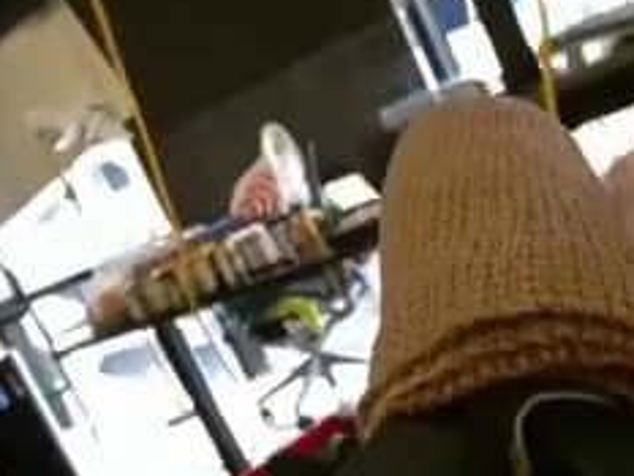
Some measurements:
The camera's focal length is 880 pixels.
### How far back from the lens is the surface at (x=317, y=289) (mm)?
3584 mm.

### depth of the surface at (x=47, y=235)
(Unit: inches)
The camera is 183.1 in from the surface at (x=47, y=235).

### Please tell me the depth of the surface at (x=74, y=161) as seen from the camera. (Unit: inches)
174.9 in.

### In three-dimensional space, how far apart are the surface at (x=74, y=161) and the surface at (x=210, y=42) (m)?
About 1.083 m.

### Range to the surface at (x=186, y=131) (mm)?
Approximately 3909 mm.

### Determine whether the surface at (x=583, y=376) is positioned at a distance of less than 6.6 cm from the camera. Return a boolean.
false

